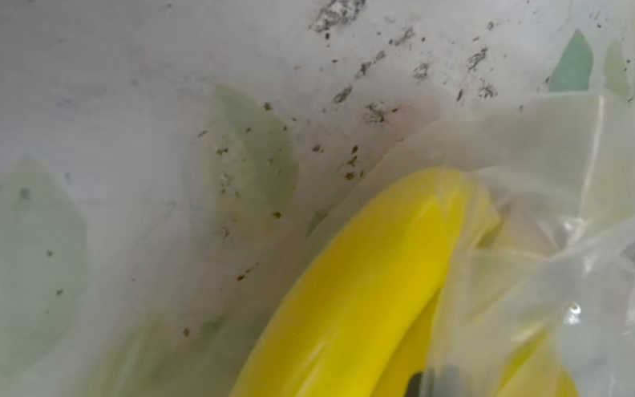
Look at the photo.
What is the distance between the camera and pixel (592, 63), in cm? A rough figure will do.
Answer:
21 centimeters.
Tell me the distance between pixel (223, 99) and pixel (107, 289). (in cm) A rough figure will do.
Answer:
5 centimeters.
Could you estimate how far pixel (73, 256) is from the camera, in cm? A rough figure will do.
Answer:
13 centimeters.
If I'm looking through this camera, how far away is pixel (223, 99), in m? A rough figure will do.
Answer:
0.13 meters.
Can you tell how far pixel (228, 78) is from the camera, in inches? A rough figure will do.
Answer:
5 inches.
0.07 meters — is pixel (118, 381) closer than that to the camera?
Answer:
No.
